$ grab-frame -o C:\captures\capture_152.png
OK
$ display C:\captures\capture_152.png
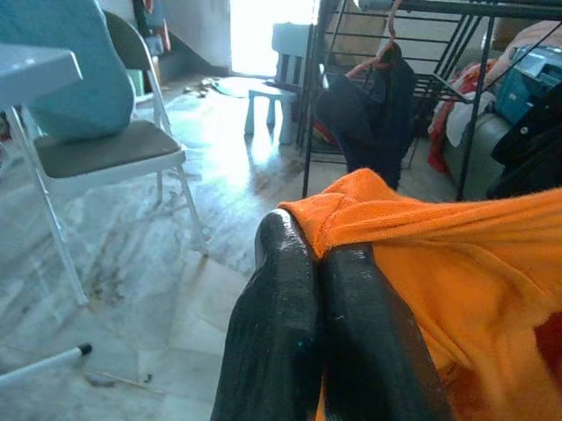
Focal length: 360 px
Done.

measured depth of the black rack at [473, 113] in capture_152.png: 1.232 m
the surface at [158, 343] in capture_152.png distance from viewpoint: 0.949 m
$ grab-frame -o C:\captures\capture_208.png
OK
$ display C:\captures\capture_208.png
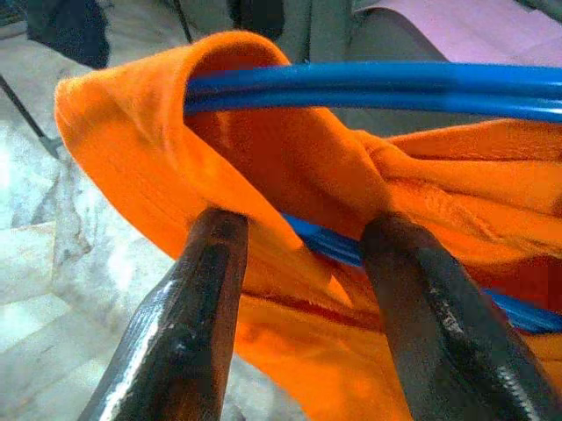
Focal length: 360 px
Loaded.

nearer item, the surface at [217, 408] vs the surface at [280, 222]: The surface at [217, 408]
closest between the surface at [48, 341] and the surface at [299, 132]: The surface at [299, 132]
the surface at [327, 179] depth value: 0.088 m
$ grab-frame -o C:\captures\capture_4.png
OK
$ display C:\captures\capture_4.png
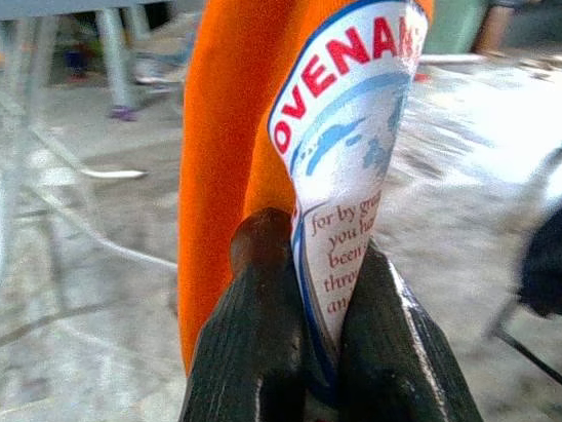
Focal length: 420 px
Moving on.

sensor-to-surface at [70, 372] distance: 0.855 m
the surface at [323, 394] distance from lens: 0.063 m
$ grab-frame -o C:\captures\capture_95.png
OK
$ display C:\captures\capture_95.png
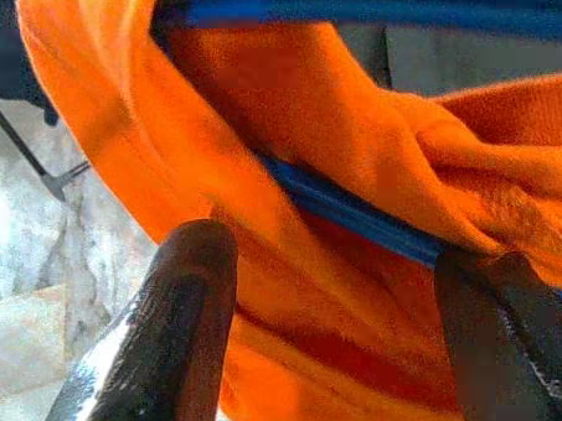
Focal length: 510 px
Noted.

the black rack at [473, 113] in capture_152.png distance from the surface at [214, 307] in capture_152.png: 1.082 m
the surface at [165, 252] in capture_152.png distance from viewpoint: 1.238 m
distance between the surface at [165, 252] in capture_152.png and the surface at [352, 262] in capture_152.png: 1.252 m
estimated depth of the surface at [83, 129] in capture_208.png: 0.091 m
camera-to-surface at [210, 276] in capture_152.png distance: 1.166 m
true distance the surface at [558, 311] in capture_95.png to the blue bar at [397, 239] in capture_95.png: 0.030 m
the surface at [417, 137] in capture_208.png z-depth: 0.083 m
